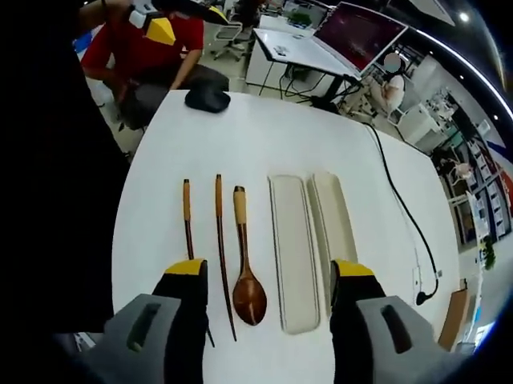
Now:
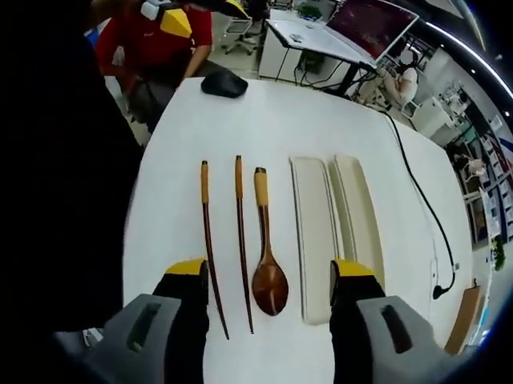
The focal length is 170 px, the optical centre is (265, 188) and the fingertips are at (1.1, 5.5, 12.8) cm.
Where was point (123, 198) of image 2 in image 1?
[113, 207]
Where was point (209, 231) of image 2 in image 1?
[191, 247]
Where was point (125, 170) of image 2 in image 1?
[113, 180]
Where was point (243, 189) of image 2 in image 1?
[222, 207]
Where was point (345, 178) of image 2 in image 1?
[322, 196]
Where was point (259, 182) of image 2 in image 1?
[238, 200]
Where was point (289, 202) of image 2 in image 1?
[267, 219]
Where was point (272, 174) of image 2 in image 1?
[251, 192]
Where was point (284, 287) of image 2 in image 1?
[262, 300]
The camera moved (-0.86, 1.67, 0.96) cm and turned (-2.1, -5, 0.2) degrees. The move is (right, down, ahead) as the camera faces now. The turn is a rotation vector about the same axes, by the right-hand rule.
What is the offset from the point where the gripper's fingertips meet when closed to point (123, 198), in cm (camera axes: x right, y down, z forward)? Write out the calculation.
Match in image 1: (113, 207)
Lens distortion: too large to triangulate
Depth by eye ≈ 16.9 cm
Right of the camera ≈ -18.9 cm
Down from the camera ≈ 1.3 cm
Offset = (right, down, depth) - fingertips = (-18.9, 1.3, 16.9) - (1.1, 5.5, 12.8) = (-20.0, -4.2, 4.1) cm
Between the fingers? no
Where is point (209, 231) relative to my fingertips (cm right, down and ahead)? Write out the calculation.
Match in image 1: (191, 247)
Lens distortion: too large to triangulate
Depth by eye ≈ 18.8 cm
Right of the camera ≈ -6.6 cm
Down from the camera ≈ 5.1 cm
Offset = (right, down, depth) - fingertips = (-6.6, 5.1, 18.8) - (1.1, 5.5, 12.8) = (-7.7, -0.4, 6.0) cm
Between the fingers? no
